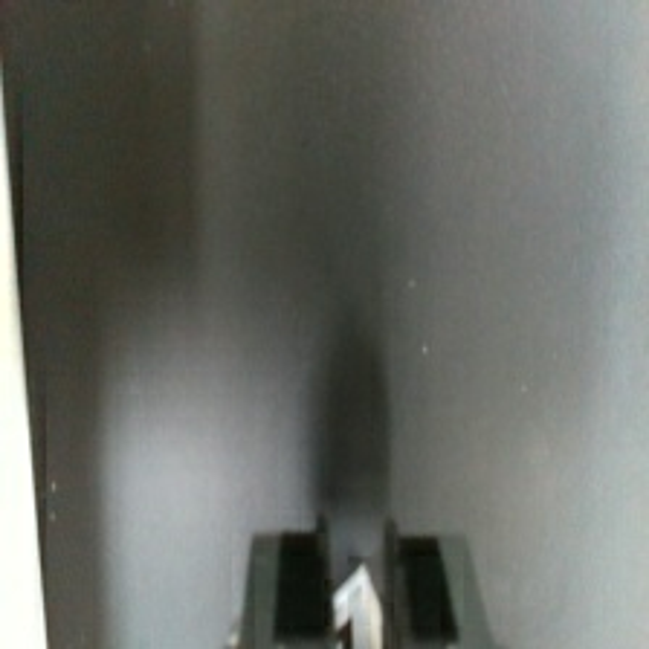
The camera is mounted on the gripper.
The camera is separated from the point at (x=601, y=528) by 9.5 centimetres.
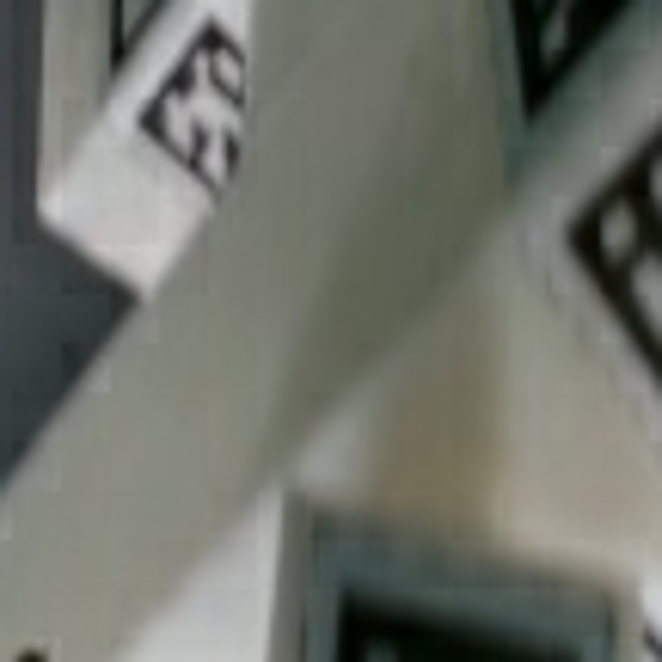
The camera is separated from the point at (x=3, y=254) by 23.4 centimetres.
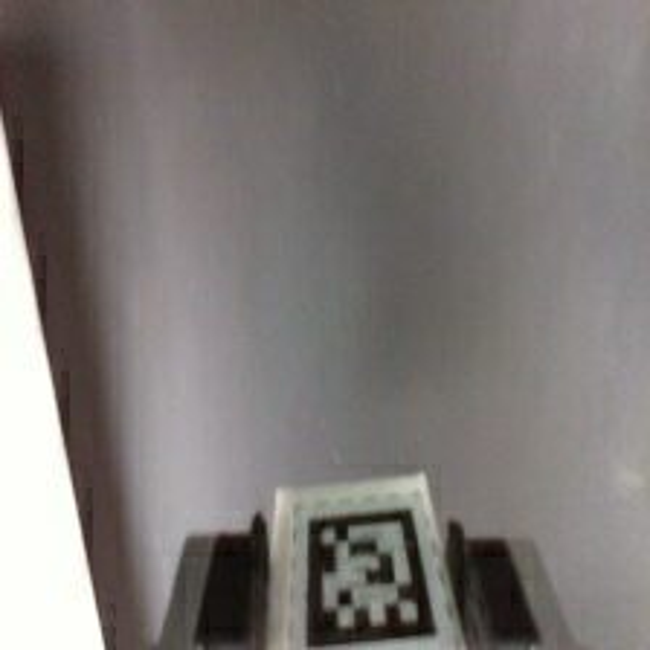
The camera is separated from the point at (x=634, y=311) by 12.8 centimetres.
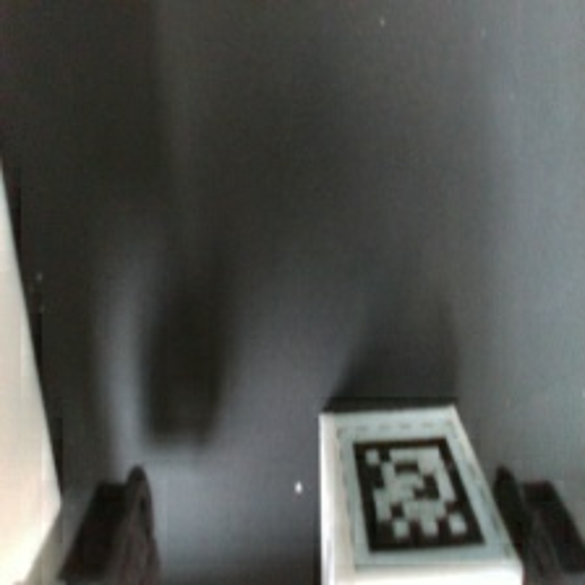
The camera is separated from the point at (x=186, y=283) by 9.6 centimetres.
